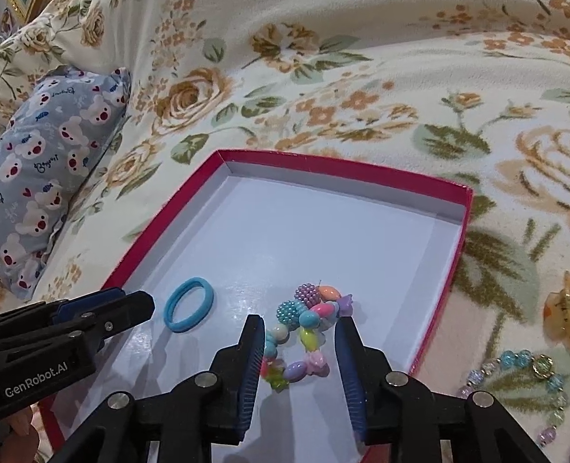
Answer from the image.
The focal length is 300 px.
(1) Tell me the distance between the camera and the surface at (405, 275). Answer in a sentence.
Solution: Judging by eye, the surface at (405, 275) is 15.2 centimetres from the camera.
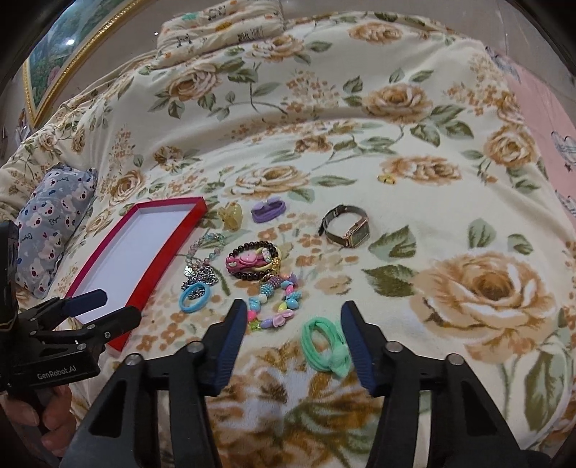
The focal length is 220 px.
(2) Tell me the distance between the camera and the surface at (381, 262). Answer in a sentence.
Solution: Judging by eye, the surface at (381, 262) is 21.3 centimetres from the camera.
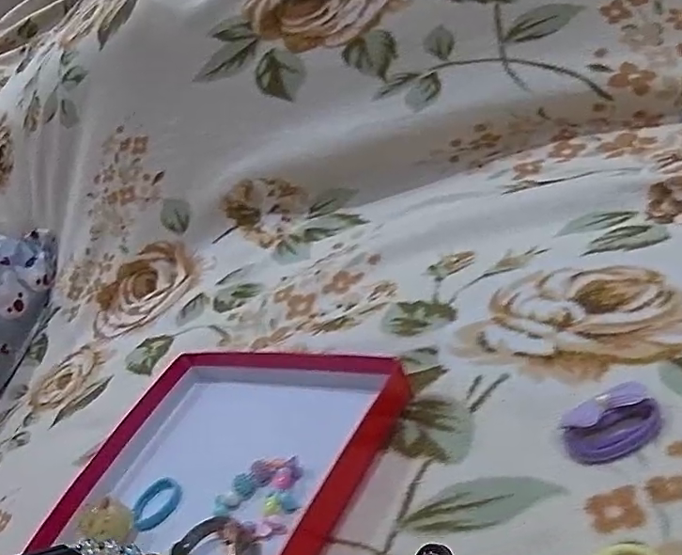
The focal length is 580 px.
(3) Tell me the distance between the camera and the surface at (100, 146). Answer in a sentence.
Solution: Judging by eye, the surface at (100, 146) is 72.3 centimetres from the camera.
